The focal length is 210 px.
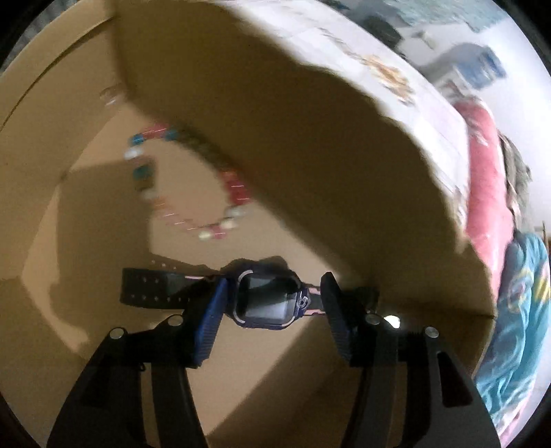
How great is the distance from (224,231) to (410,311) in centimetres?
15.8

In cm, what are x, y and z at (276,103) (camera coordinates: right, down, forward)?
(0.1, -4.4, 6.5)

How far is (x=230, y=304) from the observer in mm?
119

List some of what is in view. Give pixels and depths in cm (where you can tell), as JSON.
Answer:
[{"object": "bracelet", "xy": [234, 186]}, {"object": "smartwatch", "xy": [265, 299], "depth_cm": 12.0}]

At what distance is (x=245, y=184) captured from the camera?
139mm

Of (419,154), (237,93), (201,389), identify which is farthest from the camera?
(201,389)

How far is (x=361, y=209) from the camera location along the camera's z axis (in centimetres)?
8.8

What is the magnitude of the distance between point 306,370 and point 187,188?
0.545ft

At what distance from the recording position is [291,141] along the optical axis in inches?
3.15

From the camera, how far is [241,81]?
0.063 metres

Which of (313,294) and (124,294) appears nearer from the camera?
(124,294)

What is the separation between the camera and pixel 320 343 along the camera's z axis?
0.148 metres

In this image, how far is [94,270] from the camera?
11.0 cm

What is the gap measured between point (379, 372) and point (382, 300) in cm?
13.2

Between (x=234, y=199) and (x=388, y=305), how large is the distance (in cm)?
15.6

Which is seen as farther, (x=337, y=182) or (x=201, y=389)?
(x=201, y=389)

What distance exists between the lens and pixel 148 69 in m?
0.077

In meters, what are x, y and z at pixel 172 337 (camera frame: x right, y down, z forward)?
(-0.037, 0.040, 0.064)
